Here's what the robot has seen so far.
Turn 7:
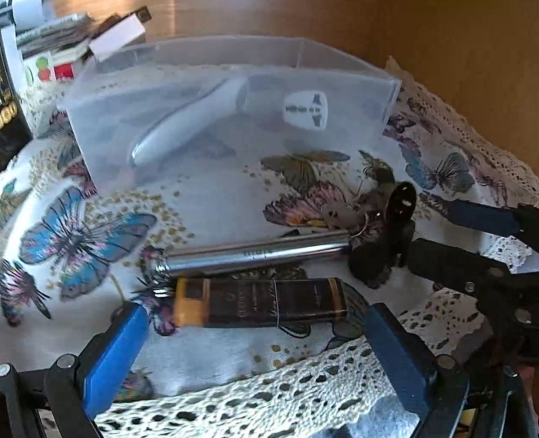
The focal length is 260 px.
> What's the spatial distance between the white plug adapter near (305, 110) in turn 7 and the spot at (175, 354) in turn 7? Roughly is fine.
17 cm
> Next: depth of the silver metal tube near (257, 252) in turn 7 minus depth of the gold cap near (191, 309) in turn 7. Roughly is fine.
2 cm
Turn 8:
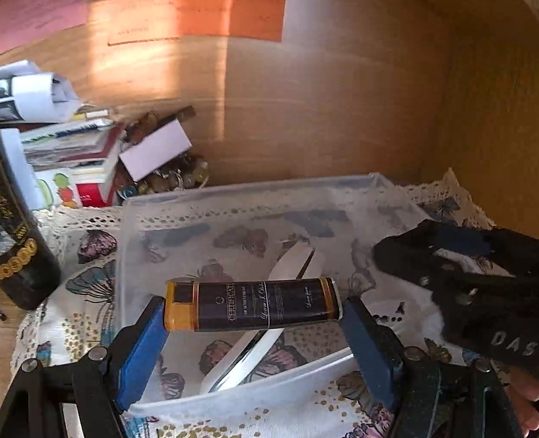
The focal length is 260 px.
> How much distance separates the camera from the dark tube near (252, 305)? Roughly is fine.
11 cm
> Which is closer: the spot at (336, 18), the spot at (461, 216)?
the spot at (336, 18)
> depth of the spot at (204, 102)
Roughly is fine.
30 cm
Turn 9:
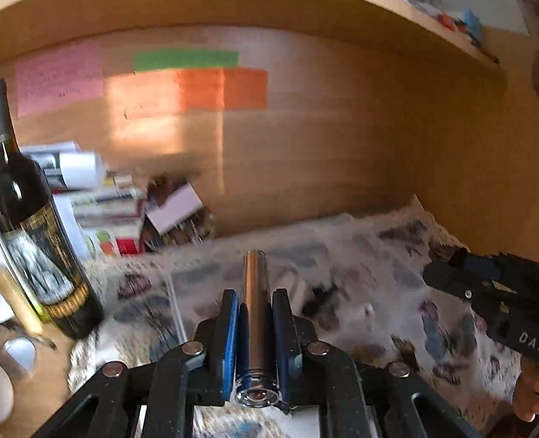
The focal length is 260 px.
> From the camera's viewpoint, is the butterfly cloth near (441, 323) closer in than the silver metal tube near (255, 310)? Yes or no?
no
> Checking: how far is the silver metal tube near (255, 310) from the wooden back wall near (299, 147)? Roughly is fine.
37 cm
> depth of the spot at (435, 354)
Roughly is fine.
24 cm
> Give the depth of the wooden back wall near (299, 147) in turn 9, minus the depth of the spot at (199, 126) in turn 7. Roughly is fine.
28 cm
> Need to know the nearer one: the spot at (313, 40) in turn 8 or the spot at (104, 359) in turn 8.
the spot at (104, 359) in turn 8
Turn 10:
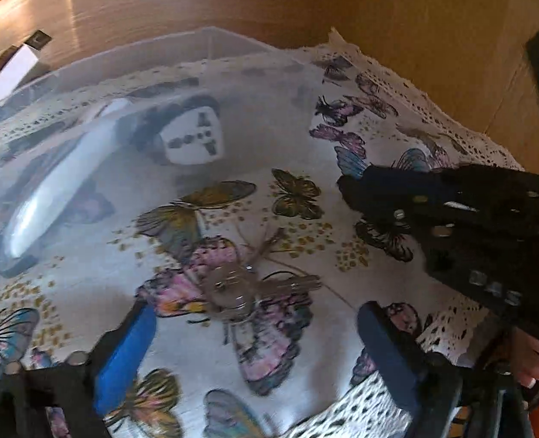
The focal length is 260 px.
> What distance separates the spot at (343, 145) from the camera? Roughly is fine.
22 cm
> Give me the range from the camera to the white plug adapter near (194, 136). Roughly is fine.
14 cm
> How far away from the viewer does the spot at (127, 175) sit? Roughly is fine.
14 cm
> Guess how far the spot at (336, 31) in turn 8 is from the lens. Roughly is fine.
28 cm
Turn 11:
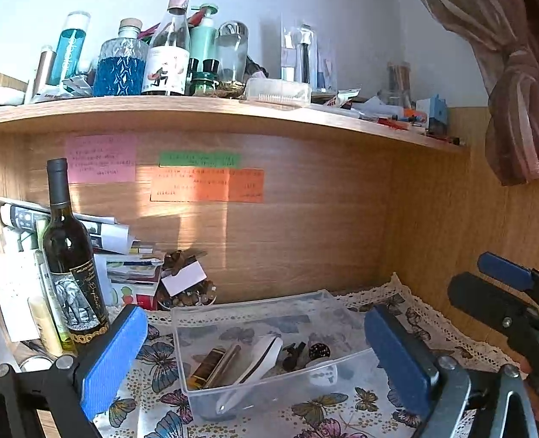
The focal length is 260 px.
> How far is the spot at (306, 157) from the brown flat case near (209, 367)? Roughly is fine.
40 cm
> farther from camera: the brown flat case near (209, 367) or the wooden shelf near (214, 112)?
the brown flat case
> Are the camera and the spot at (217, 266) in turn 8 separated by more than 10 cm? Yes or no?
yes
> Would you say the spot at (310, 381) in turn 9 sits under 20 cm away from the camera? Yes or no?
yes
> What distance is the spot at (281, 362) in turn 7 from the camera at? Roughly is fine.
10 cm
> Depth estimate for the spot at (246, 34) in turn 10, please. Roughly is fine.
35 cm
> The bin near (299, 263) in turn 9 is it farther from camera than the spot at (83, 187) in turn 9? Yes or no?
yes
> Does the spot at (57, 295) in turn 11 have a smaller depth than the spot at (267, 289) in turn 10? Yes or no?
no
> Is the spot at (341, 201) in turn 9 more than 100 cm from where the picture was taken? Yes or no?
no
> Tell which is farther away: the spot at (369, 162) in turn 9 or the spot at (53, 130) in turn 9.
the spot at (369, 162) in turn 9
